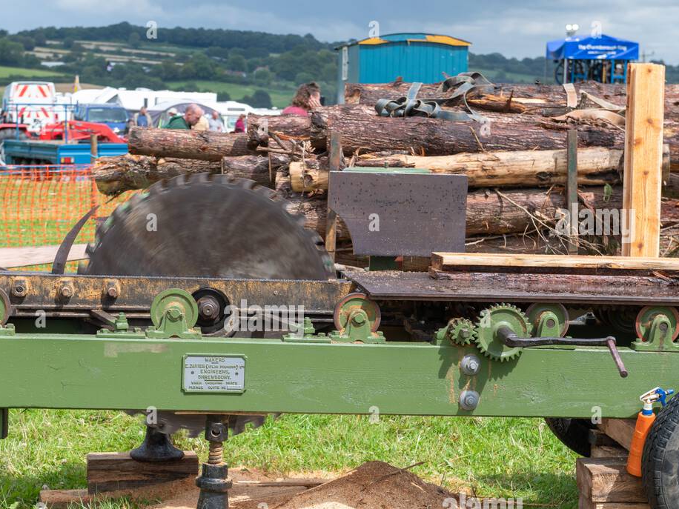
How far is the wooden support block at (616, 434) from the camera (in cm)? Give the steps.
Edges: (597, 427), (634, 427)
True size ≈ 16.9 cm
Apparent size = 634 - 597 = 37 px
Focal length ≈ 1050 px
Distance = focal length * true size / apparent size = 1050 * 16.9 / 37 = 479.6 cm
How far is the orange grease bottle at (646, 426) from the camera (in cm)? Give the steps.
Edges: (661, 387), (627, 473)
True size ≈ 40.5 cm
Apparent size = sqrt((661 - 627)^2 + (473 - 387)^2) = 92 px
Distance = focal length * true size / apparent size = 1050 * 40.5 / 92 = 462.2 cm
